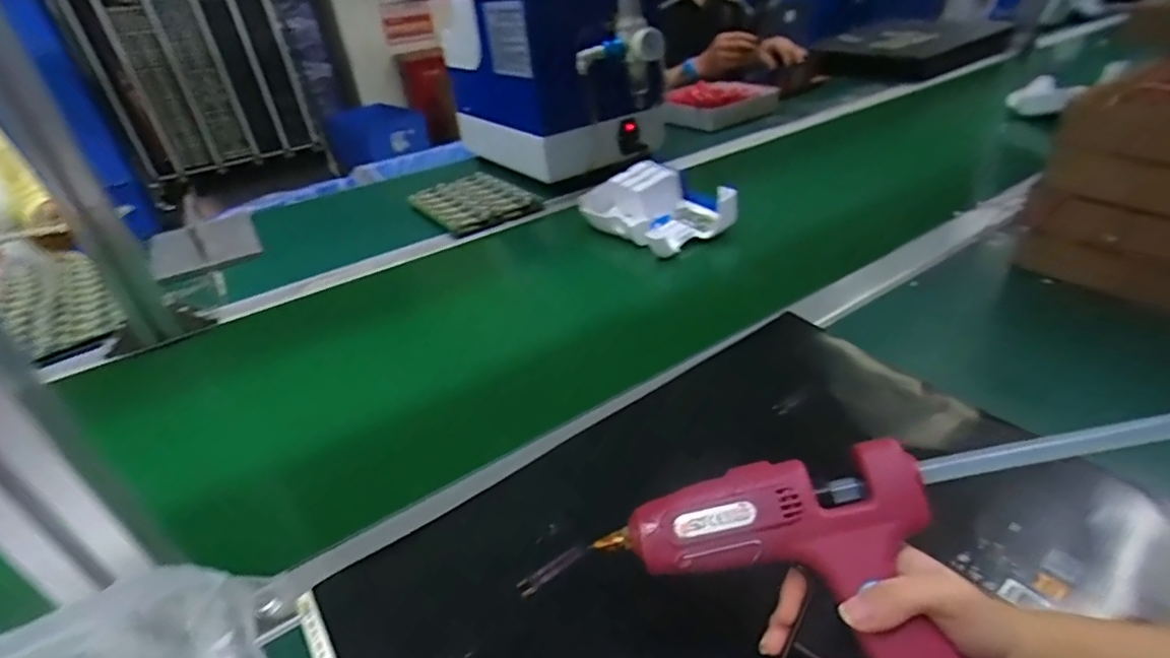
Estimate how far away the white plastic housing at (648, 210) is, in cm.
77.6
